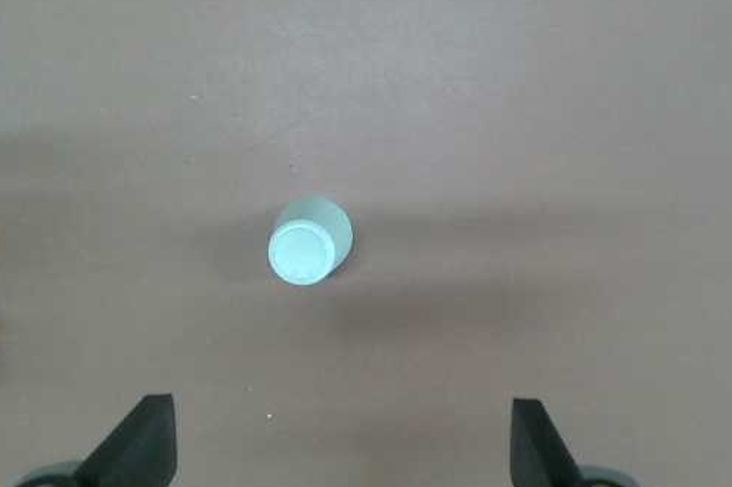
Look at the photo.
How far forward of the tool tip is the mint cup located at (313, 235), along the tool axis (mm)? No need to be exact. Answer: 308 mm
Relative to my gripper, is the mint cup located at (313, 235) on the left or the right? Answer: left
